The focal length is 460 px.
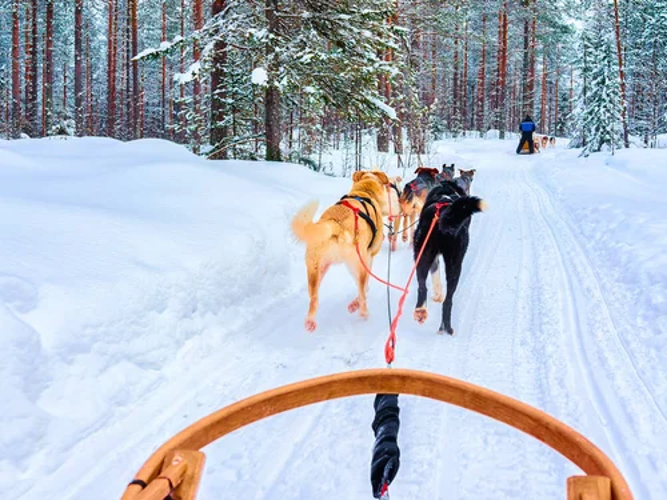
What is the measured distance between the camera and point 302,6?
9.42 metres

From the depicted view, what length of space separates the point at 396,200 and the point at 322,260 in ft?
11.6

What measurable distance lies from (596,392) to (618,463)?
74 cm

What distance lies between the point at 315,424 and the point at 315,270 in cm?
157

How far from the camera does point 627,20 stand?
31.5 metres

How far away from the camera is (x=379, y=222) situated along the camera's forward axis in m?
4.95

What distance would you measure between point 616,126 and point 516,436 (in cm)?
2451

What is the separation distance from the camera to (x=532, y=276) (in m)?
5.48

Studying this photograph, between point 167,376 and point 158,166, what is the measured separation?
469 centimetres

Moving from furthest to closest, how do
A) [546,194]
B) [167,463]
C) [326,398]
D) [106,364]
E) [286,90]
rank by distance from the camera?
1. [546,194]
2. [286,90]
3. [106,364]
4. [326,398]
5. [167,463]

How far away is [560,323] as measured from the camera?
4069mm

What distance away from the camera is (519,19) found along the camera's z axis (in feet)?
95.7

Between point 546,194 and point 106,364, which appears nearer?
point 106,364

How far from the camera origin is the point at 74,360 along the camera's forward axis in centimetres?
286

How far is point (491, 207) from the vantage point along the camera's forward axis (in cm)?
1006

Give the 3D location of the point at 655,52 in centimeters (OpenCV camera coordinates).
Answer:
(2445, -1499, 3375)

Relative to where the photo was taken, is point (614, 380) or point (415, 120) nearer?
point (614, 380)

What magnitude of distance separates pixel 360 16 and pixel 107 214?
6.57 m

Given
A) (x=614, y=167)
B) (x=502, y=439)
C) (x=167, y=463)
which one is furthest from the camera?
(x=614, y=167)

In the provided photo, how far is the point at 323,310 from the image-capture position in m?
4.81

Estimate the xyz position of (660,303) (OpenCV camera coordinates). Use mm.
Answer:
(3037, 494, 4122)

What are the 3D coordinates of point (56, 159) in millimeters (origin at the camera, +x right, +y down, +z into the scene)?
(-4535, -1492, 7829)

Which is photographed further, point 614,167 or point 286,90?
point 614,167
